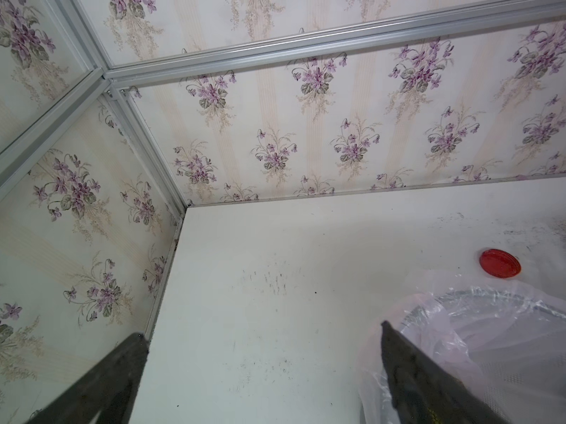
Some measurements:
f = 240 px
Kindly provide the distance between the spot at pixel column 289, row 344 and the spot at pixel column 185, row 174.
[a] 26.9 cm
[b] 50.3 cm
b
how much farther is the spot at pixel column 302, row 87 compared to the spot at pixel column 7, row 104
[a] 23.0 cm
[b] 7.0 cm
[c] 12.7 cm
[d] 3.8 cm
a
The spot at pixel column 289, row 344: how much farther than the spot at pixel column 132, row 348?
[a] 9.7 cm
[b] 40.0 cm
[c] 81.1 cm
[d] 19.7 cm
b
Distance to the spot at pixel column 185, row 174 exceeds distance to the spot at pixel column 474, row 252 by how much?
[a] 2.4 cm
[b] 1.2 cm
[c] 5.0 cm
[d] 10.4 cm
d
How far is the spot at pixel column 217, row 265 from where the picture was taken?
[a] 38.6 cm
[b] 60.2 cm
b
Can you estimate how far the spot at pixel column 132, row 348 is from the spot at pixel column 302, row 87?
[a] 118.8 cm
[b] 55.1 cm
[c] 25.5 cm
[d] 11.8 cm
b
